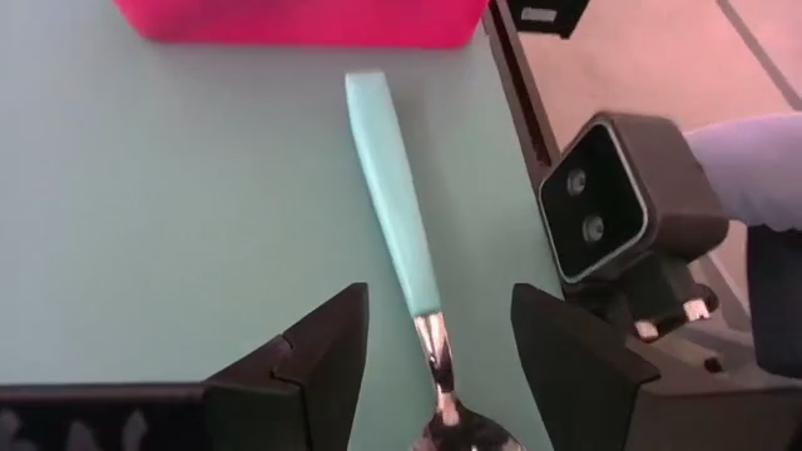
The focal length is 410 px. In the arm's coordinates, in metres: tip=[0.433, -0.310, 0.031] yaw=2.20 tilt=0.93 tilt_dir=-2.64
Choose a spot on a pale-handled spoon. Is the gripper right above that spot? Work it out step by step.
Pale-handled spoon: pixel (458, 430)
Spot straight below the gripper: (429, 321)
Offset right in the picture ~ 0.008 m
Offset up in the picture ~ -0.030 m
Picture right, in the arm's axes = (cos(yaw), sin(yaw)) = (cos(2.20), sin(2.20)) = (-0.589, 0.808)
Picture up, in the arm's axes = (-sin(yaw), cos(yaw)) = (-0.808, -0.589)
Move = offset right * picture right + offset up * picture up = 0.008 * (-0.589, 0.808) + (-0.030) * (-0.808, -0.589) = (0.020, 0.024) m
Goal = tip + move = (0.433, -0.310) + (0.020, 0.024) = (0.453, -0.286) m
Distance to move = sqrt(0.020**2 + 0.024**2) = 0.031 m
Lined up (within 0.02 m)? 0.031 >= 0.02, so no
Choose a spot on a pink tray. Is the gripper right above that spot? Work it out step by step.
Pink tray: pixel (338, 23)
Spot straight below the gripper: (429, 321)
Offset right in the picture ~ -0.040 m
Offset up in the picture ~ 0.138 m
Picture right, in the arm's axes = (cos(yaw), sin(yaw)) = (cos(2.20), sin(2.20)) = (-0.589, 0.808)
Picture up, in the arm's axes = (-sin(yaw), cos(yaw)) = (-0.808, -0.589)
Move = offset right * picture right + offset up * picture up = -0.040 * (-0.589, 0.808) + 0.138 * (-0.808, -0.589) = (-0.088, -0.114) m
Goal = tip + move = (0.433, -0.310) + (-0.088, -0.114) = (0.345, -0.424) m
Distance to move = sqrt((-0.088)**2 + (-0.114)**2) = 0.144 m
Lined up (within 0.02 m)? 0.144 >= 0.02, so no
